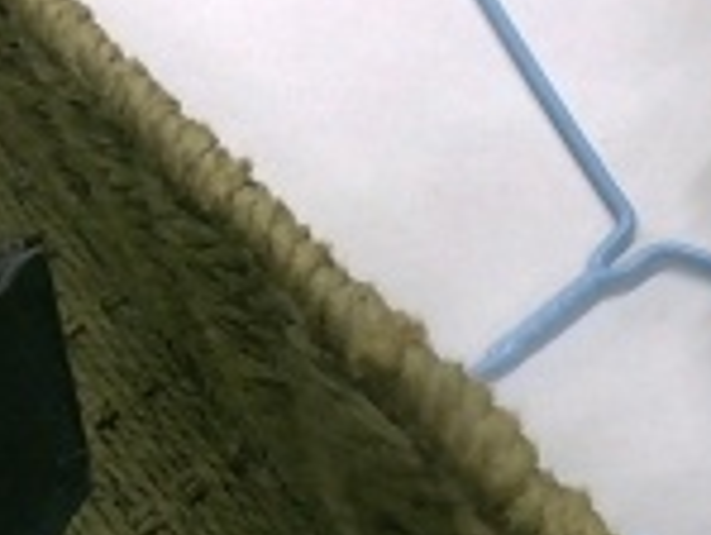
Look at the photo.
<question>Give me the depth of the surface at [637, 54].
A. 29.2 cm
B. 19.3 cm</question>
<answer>A</answer>
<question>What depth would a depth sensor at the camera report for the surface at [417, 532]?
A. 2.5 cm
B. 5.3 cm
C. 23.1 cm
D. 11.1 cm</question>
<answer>D</answer>
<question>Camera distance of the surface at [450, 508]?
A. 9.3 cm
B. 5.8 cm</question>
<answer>A</answer>
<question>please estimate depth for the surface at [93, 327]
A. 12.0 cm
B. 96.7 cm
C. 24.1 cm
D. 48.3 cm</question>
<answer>C</answer>
